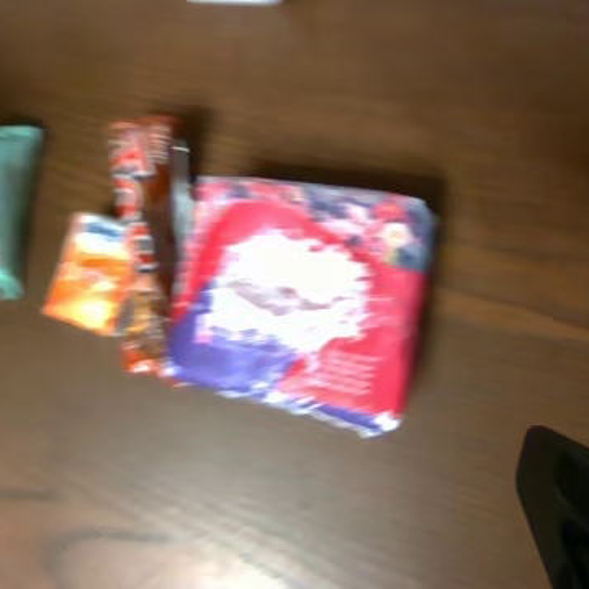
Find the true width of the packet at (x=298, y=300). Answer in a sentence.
I'd put it at 129mm.
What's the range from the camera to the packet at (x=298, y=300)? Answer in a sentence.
Its depth is about 273mm.
